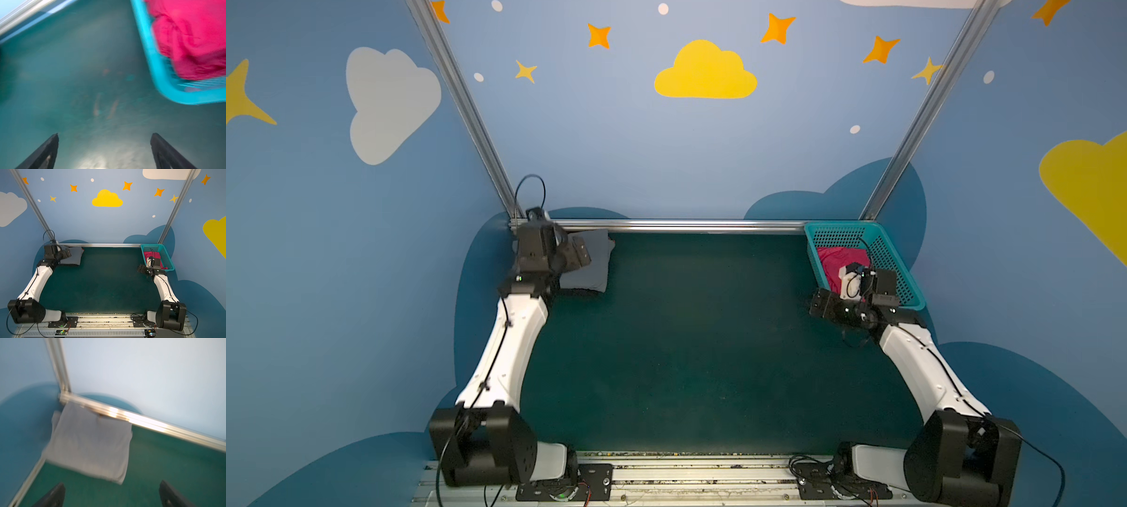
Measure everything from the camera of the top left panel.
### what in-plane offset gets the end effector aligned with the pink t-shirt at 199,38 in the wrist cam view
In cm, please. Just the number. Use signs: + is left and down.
-17.7, -7.5

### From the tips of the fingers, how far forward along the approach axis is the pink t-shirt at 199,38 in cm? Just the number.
13.2

